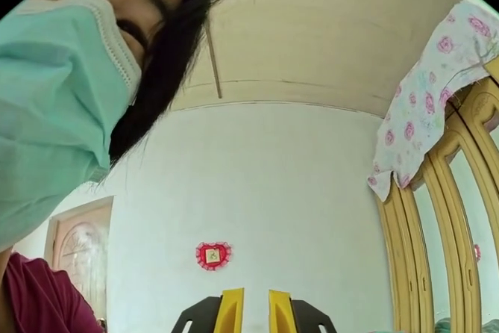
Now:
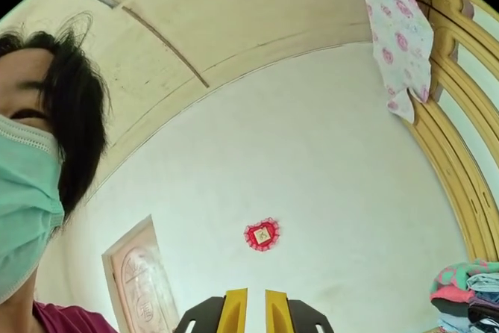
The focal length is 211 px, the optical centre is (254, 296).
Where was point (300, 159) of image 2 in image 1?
[272, 199]
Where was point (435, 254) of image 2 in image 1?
[363, 318]
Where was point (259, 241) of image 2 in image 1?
[208, 260]
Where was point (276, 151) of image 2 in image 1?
[253, 184]
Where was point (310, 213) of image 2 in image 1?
[263, 251]
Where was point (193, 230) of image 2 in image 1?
[149, 227]
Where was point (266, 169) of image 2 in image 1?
[238, 197]
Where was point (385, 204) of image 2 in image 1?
[332, 263]
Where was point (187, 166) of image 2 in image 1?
[167, 163]
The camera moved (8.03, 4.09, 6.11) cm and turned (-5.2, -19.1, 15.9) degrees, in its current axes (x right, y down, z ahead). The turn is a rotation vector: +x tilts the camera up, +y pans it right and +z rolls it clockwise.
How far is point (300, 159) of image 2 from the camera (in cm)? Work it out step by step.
Match in image 1: (272, 199)
Lens distortion: too large to triangulate
Depth ≈ 185.4 cm
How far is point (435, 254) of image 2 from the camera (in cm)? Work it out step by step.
Match in image 1: (363, 318)
Lens distortion: too large to triangulate
Depth ≈ 150.4 cm
